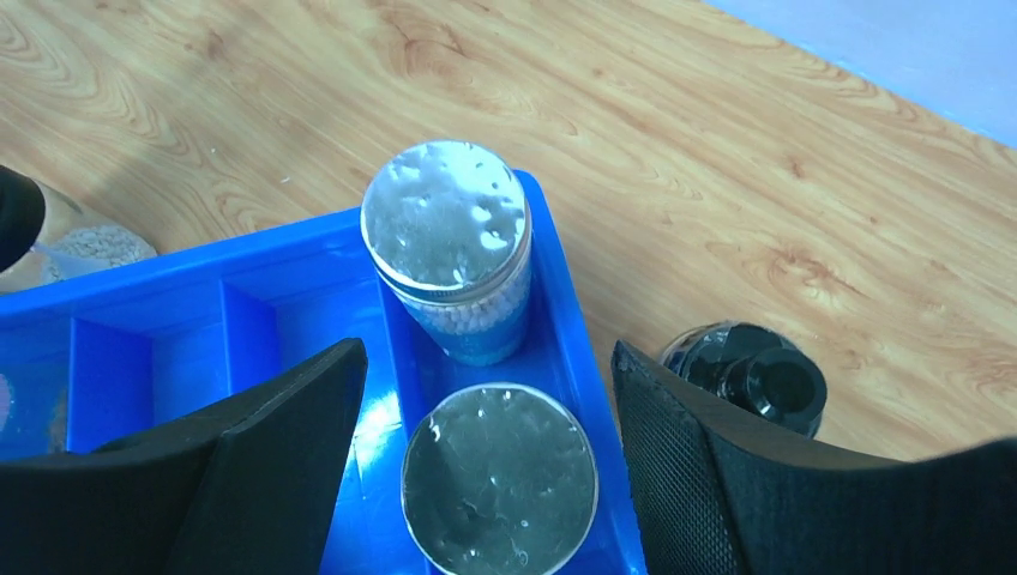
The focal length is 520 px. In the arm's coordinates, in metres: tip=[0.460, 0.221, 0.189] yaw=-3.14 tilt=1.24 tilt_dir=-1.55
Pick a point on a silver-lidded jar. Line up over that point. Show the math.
Silver-lidded jar: pixel (446, 224)
Spot straight below the gripper: (506, 418)
Offset right in the image ≈ -0.013 m
Offset up in the image ≈ 0.044 m
Image right, in the arm's axes = (cos(yaw), sin(yaw)) = (cos(-3.14), sin(-3.14)) = (-1.000, -0.002)
Image up, in the arm's axes = (-sin(yaw), cos(yaw)) = (0.002, -1.000)
Move = offset right · image right + offset up · image up = -0.013 · (-1.000, -0.002) + 0.044 · (0.002, -1.000) = (0.013, -0.044) m
Target = tip + move = (0.460, 0.221) + (0.013, -0.044) = (0.473, 0.177) m
Distance to move = √(0.013² + (-0.044)²) = 0.046 m
Lined up to begin with (within 0.02 m)? 0.046 ≥ 0.02, so no
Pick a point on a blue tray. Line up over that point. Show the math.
Blue tray: pixel (154, 336)
Spot straight below the gripper: (506, 418)
Offset right in the image ≈ -0.220 m
Offset up in the image ≈ 0.049 m
Image right, in the arm's axes = (cos(yaw), sin(yaw)) = (cos(-3.14), sin(-3.14)) = (-1.000, -0.002)
Image up, in the arm's axes = (-sin(yaw), cos(yaw)) = (0.002, -1.000)
Move = offset right · image right + offset up · image up = -0.220 · (-1.000, -0.002) + 0.049 · (0.002, -1.000) = (0.220, -0.049) m
Target = tip + move = (0.460, 0.221) + (0.220, -0.049) = (0.680, 0.172) m
Distance to move = √(0.220² + (-0.049)²) = 0.225 m
Lined up to begin with (within 0.02 m)? 0.225 ≥ 0.02, so no
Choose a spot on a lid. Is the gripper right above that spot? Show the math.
Lid: pixel (499, 466)
Spot straight below the gripper: (506, 418)
Offset right in the image ≈ 0.005 m
Offset up in the image ≈ -0.031 m
Image right, in the arm's axes = (cos(yaw), sin(yaw)) = (cos(-3.14), sin(-3.14)) = (-1.000, -0.002)
Image up, in the arm's axes = (-sin(yaw), cos(yaw)) = (0.002, -1.000)
Move = offset right · image right + offset up · image up = 0.005 · (-1.000, -0.002) + (-0.031) · (0.002, -1.000) = (-0.005, 0.031) m
Target = tip + move = (0.460, 0.221) + (-0.005, 0.031) = (0.455, 0.252) m
Distance to move = √((-0.005)² + 0.031²) = 0.031 m
Lined up (within 0.02 m)? 0.031 ≥ 0.02, so no
